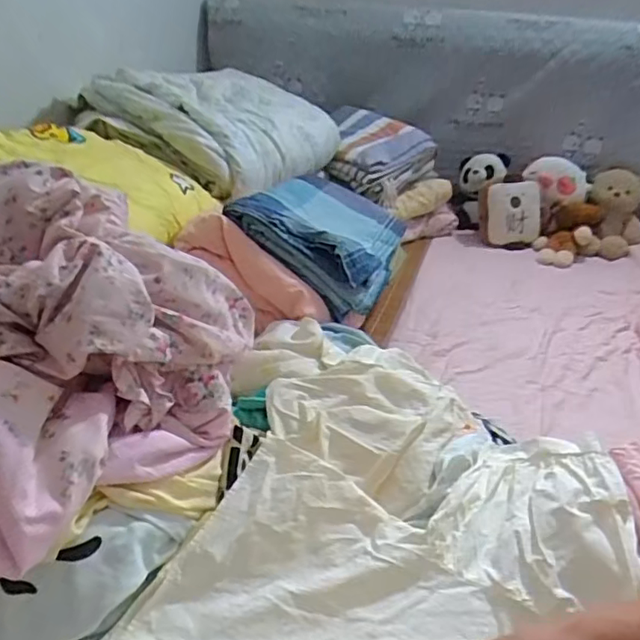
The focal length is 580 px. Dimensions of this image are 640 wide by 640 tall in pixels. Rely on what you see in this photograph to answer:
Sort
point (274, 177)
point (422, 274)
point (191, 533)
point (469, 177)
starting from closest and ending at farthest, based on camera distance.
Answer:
point (191, 533), point (274, 177), point (422, 274), point (469, 177)

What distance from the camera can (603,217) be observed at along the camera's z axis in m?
1.687

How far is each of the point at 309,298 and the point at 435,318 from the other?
1.317 ft

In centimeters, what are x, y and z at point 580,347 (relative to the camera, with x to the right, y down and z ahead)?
(53.6, 5.6, 119.4)

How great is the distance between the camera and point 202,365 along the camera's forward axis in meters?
0.621

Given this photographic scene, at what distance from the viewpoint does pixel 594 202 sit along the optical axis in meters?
1.710

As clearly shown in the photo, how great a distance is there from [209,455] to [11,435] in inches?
8.21

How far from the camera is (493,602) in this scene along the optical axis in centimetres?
52.1

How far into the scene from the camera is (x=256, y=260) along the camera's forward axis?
942 mm

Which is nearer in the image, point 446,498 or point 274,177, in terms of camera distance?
point 446,498

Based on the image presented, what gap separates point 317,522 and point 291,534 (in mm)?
29

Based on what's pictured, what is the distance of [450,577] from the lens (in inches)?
21.54

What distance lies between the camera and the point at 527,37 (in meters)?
1.724

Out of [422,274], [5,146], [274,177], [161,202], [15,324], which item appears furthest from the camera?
[422,274]

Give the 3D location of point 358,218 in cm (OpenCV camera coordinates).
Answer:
(7.9, -20.7, 118.8)

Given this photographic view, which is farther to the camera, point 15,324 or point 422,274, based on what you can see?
point 422,274

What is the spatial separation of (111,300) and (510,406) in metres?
0.698

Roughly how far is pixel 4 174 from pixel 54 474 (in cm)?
33.0

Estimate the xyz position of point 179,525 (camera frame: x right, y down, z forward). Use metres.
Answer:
(-0.142, 0.207, 0.586)

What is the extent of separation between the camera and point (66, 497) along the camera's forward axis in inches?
19.47

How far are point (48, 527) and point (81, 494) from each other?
0.036 m

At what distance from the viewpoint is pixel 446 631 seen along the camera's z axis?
1.656 ft

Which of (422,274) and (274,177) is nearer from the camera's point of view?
(274,177)
